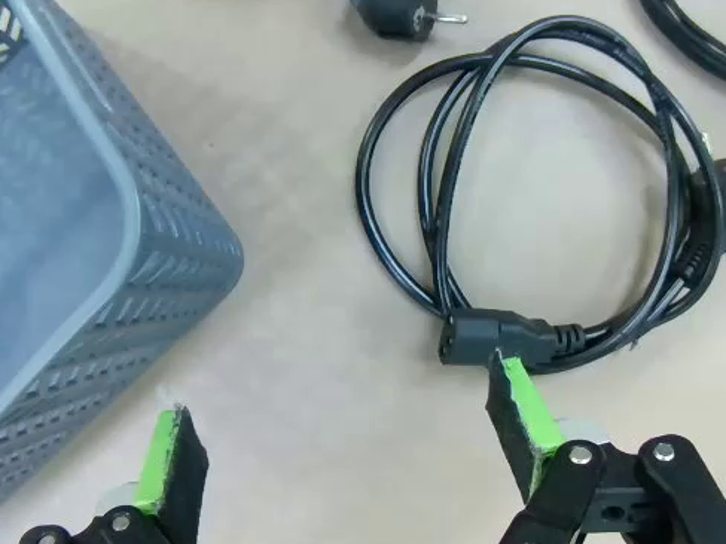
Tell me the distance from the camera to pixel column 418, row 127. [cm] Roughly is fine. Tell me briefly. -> Estimated at 24 centimetres.
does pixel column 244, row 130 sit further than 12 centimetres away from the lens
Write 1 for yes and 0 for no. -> 1
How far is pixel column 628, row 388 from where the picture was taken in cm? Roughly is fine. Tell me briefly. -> Around 23 centimetres.
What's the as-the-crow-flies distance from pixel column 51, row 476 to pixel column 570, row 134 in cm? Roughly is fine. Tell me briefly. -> About 32 centimetres apart.
